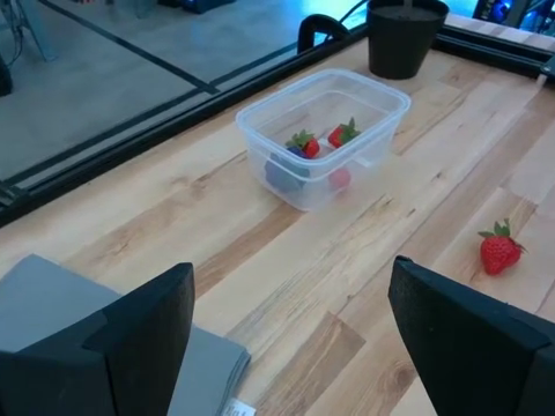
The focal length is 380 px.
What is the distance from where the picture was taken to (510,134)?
518mm

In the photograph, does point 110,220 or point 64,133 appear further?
point 64,133

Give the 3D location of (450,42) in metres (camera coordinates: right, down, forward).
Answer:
(0.307, -0.297, 0.688)

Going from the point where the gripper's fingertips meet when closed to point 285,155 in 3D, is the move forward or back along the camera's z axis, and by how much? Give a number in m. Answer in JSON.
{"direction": "forward", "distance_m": 0.239}

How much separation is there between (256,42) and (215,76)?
0.61 metres

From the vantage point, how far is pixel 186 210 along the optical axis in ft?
1.35

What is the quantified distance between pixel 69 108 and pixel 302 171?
7.601ft

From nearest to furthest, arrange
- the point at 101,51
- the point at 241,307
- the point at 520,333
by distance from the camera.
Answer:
the point at 520,333 < the point at 241,307 < the point at 101,51

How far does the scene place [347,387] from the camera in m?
0.29

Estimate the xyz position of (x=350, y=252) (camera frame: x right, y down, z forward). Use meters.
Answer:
(0.072, 0.044, 0.376)

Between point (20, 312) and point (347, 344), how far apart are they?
0.27 metres

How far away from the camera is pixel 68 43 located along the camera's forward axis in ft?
9.31

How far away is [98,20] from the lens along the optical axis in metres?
3.18

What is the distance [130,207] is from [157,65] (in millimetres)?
2487

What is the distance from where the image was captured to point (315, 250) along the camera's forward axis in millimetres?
377

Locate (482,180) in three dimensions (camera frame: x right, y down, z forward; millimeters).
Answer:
(240, -32, 453)

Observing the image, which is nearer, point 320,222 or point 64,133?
point 320,222

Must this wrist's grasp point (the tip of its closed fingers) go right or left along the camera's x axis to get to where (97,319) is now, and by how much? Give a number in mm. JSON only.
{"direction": "left", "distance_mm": 37}

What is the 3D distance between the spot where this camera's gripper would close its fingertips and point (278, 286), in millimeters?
243

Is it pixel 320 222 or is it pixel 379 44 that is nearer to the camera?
pixel 320 222

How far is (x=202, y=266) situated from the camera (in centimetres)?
36.0

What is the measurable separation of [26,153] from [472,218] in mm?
2157

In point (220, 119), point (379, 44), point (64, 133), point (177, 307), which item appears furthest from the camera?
point (64, 133)

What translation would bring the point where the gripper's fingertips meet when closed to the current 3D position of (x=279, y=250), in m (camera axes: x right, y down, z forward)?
(-0.002, 0.022, 0.267)

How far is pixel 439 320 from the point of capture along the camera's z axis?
82mm

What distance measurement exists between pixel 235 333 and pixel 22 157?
2.05 meters

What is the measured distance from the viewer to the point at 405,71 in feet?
2.01
